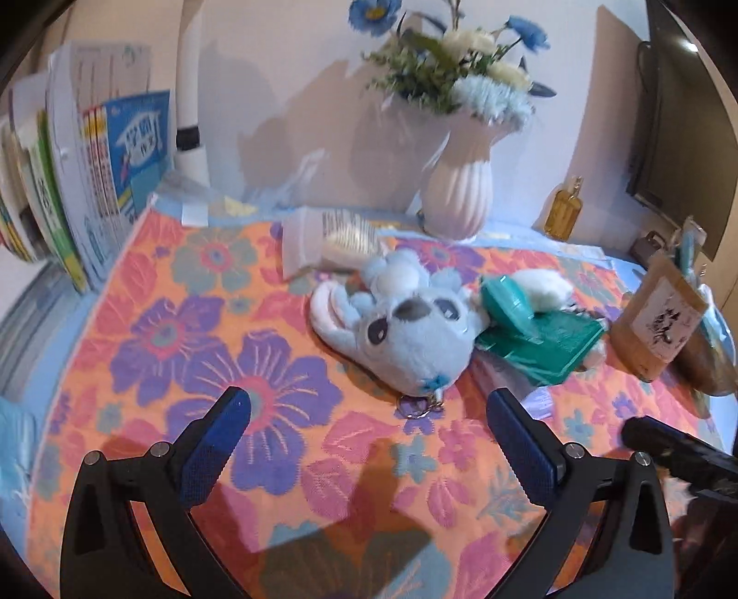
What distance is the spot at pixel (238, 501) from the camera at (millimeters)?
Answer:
112
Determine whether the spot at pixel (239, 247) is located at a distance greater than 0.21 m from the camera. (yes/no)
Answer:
Yes
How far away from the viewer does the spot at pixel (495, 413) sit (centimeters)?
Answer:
9.7
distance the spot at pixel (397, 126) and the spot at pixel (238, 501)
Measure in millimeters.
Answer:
436
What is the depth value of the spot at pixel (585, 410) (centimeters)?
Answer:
16.9
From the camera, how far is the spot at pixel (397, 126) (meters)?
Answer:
0.338
